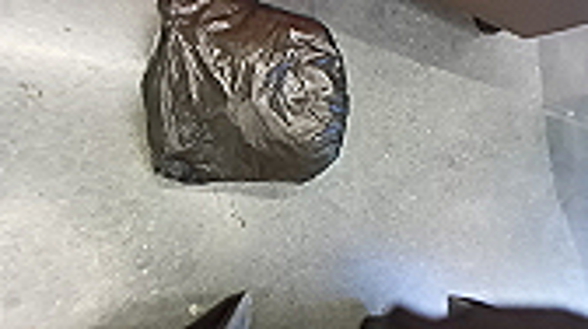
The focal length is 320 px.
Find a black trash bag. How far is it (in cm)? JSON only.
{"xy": [246, 85], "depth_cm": 44.6}
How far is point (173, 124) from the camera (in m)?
0.465
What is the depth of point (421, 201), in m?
0.916
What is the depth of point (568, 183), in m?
1.420
